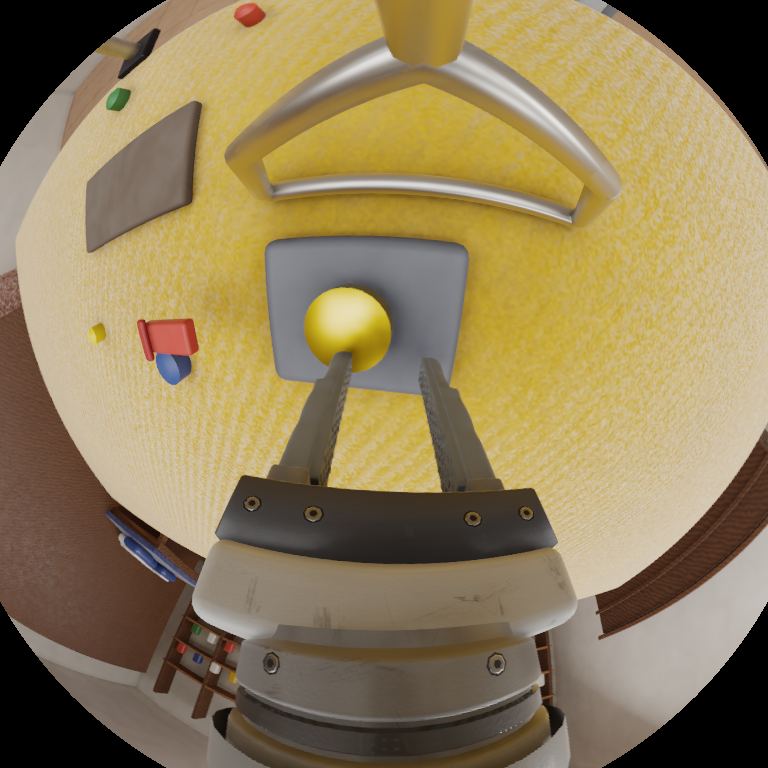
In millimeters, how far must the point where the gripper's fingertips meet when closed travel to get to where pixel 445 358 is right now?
49

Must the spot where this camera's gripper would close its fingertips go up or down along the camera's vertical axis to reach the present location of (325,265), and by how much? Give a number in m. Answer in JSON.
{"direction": "up", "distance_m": 0.070}

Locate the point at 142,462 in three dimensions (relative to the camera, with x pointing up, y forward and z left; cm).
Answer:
(-18.6, 42.5, 57.1)

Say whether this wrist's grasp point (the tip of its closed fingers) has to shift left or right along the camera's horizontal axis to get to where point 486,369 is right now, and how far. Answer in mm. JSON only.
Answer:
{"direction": "right", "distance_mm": 86}

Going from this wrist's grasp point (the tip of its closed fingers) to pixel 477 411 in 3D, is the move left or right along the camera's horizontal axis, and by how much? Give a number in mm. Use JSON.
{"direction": "right", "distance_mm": 85}

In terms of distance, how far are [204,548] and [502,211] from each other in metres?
1.12

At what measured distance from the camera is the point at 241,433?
0.30 m

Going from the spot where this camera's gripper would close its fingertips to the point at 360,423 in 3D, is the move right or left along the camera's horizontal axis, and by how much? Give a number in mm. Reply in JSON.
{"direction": "left", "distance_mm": 24}

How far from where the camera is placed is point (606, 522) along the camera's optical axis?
0.32 metres

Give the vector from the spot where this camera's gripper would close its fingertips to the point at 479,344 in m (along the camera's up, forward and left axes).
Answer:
(0.021, 0.036, -0.076)

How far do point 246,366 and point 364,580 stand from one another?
25.2cm

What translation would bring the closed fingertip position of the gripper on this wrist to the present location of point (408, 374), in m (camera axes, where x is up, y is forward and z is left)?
(-0.004, 0.031, -0.017)

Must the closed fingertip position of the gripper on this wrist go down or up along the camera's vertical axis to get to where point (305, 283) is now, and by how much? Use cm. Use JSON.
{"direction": "up", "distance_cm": 6.0}

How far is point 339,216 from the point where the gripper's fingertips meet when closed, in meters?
0.12

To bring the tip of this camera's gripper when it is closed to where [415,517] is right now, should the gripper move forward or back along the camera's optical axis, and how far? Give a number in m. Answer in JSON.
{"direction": "back", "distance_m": 0.113}

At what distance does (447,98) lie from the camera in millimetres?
109

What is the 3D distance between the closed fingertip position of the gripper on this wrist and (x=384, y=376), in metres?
0.04

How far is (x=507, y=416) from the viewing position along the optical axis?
0.767ft

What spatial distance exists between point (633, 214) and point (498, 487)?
25.4 cm

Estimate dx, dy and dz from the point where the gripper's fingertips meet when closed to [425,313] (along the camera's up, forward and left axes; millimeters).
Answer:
(37, 7, -27)
